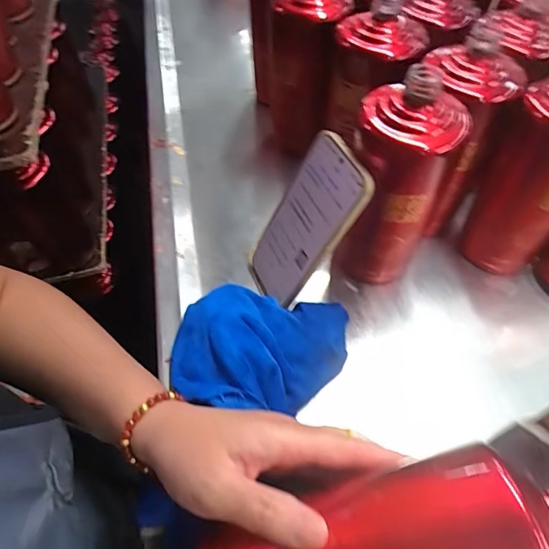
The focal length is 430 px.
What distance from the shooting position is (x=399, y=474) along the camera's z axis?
23.4cm

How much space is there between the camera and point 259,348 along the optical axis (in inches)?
14.06

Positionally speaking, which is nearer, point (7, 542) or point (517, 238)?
point (7, 542)

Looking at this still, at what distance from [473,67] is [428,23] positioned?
0.101 metres

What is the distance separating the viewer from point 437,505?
0.217 meters

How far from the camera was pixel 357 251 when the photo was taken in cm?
41.9

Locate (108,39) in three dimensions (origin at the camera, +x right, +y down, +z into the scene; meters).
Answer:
(-0.394, -0.558, 1.022)

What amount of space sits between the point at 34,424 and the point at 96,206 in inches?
20.03

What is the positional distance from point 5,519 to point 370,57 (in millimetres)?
426

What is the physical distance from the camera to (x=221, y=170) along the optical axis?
1.786 feet

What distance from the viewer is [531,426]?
0.852 ft

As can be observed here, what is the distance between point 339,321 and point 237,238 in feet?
0.492

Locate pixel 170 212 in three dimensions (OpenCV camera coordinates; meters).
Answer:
(-0.116, -0.069, 0.479)

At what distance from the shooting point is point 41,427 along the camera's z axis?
256 mm

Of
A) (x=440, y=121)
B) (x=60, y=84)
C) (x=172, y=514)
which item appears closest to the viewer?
(x=172, y=514)

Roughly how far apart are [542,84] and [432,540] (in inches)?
13.30

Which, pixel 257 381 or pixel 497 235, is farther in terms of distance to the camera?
pixel 497 235

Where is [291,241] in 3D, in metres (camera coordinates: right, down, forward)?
(0.015, -0.030, 0.388)

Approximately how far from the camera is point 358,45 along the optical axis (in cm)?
39.4

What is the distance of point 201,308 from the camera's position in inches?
15.17

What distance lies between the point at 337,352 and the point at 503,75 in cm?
26.3

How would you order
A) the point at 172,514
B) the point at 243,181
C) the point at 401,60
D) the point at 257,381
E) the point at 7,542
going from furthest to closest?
the point at 243,181, the point at 401,60, the point at 257,381, the point at 172,514, the point at 7,542

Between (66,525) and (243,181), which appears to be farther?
(243,181)
